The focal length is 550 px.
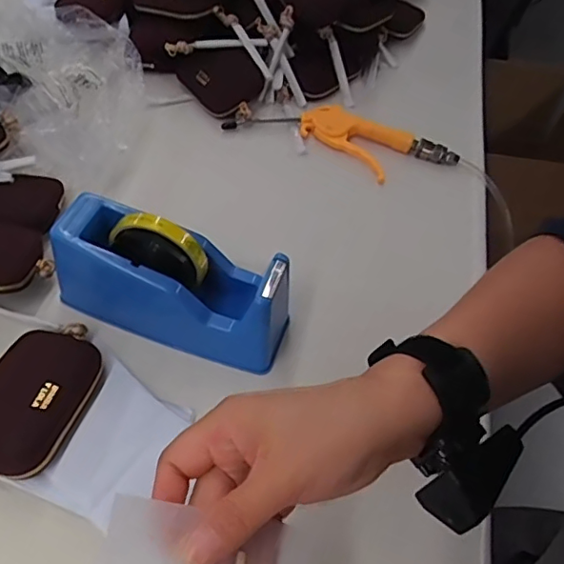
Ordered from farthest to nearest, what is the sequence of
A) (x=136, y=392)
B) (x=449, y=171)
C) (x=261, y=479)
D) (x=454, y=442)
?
(x=449, y=171)
(x=136, y=392)
(x=454, y=442)
(x=261, y=479)

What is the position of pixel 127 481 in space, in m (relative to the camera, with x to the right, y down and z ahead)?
(-0.117, 0.150, 0.416)

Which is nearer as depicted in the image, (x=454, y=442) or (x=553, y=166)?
(x=454, y=442)

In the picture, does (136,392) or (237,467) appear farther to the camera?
(136,392)

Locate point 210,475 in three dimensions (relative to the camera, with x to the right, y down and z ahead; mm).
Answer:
(-37, 99, 283)

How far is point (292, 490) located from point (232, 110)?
20.78 inches

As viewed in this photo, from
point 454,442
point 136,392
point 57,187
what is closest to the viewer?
point 454,442

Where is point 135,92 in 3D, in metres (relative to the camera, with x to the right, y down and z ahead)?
(-0.181, -0.234, 0.670)

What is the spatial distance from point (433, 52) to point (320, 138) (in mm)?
474

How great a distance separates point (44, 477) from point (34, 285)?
0.19m

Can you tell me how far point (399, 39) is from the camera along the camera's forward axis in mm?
827

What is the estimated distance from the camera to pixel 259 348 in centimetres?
47.1

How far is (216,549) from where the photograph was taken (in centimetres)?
24.9

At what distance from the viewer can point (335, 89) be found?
0.73 metres

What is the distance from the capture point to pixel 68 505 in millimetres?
401

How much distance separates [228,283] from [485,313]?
0.739ft

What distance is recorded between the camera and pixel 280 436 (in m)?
0.27

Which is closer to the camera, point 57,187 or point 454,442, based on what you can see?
point 454,442

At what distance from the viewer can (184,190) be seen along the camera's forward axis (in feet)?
2.29

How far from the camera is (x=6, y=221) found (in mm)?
513

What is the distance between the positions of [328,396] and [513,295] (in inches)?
5.38

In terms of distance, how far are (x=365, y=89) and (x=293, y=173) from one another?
0.21 metres

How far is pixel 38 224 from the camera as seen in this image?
20.67 inches
